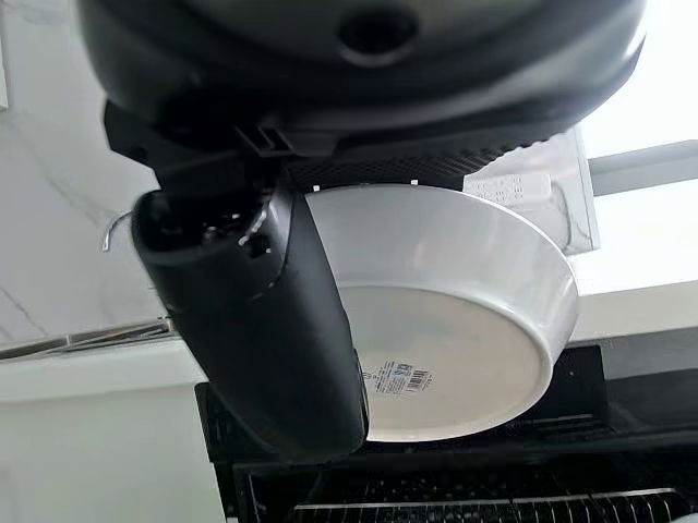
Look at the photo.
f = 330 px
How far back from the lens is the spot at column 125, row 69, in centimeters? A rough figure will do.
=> about 5cm
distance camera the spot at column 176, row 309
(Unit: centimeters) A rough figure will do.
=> about 6cm
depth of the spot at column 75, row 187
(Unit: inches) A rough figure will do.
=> about 36in
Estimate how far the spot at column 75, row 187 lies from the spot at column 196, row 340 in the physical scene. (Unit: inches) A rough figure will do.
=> about 45in
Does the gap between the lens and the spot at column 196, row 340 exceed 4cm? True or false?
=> true
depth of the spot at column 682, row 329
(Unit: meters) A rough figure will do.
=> about 0.27m
